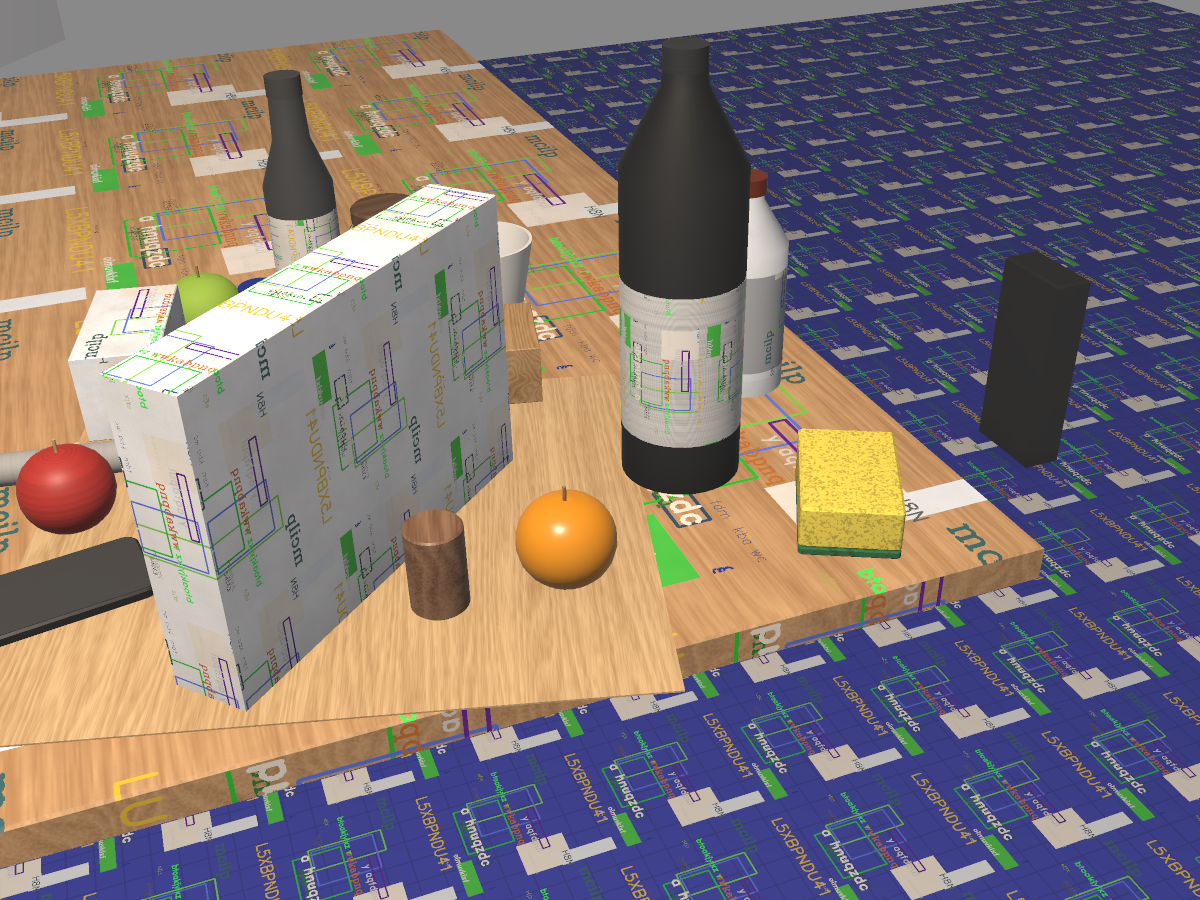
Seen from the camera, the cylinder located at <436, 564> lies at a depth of 31.4 in.
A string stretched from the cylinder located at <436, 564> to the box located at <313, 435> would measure 4.4 in.
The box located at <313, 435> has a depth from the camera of 29.6 in.
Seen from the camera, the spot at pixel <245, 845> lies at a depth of 71.7 in.
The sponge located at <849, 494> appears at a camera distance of 34.2 in.
